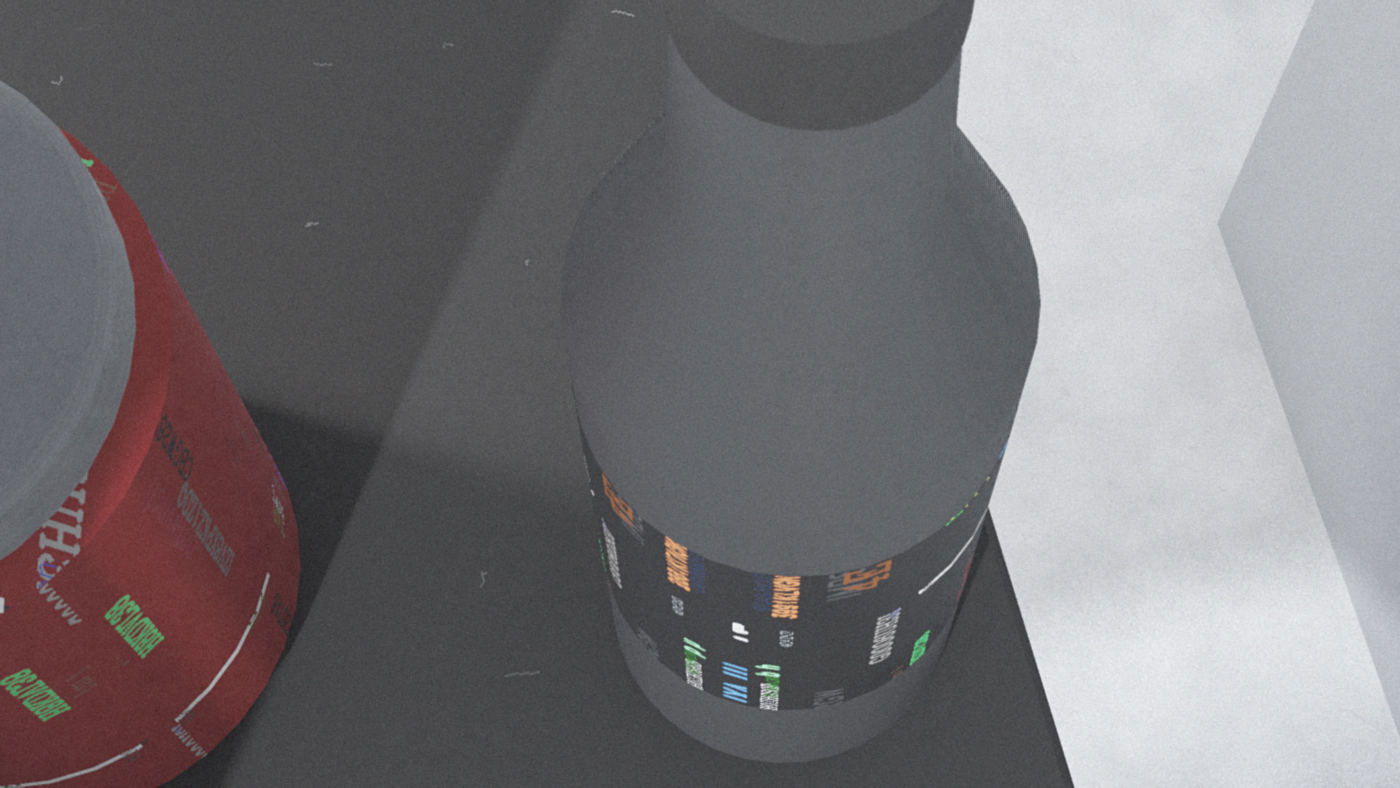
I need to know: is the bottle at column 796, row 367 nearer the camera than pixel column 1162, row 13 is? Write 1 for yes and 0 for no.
1

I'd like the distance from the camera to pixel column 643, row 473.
307 millimeters

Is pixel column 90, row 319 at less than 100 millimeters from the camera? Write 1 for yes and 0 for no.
0

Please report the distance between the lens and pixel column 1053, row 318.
1338 millimeters

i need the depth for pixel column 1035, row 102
1382 millimeters

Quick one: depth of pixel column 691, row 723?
423 millimeters

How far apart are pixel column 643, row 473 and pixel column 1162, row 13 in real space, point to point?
1146 millimeters

